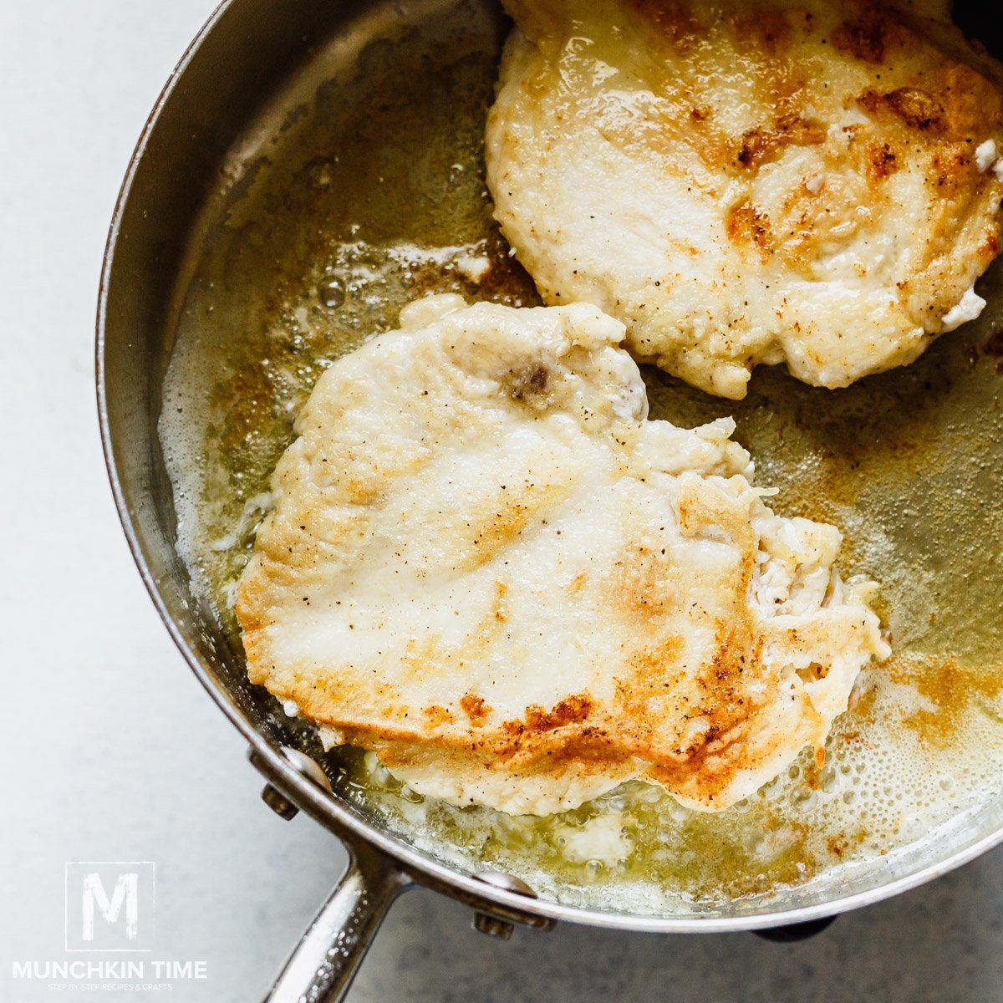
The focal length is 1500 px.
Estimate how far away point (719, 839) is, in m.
0.370
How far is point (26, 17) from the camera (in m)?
0.385
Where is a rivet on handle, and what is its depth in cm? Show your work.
Pixel: (302, 771)
Opposite edges: (274, 812), (310, 758)
Span in pixels = sqrt((310 - 274)^2 + (812 - 758)^2) = 65 px
Physical span: about 1.5 cm
Depth = focal length * physical span / span in pixels = 1500 * 1.5 / 65 = 34.6 cm
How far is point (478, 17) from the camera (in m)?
0.383
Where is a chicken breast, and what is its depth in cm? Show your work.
Pixel: (542, 577)
Opposite edges: (277, 471), (843, 697)
Span in pixels = sqrt((843 - 277)^2 + (697 - 471)^2) = 609 px
Physical span: about 14.0 cm
Depth = focal length * physical span / span in pixels = 1500 * 14.0 / 609 = 34.5 cm
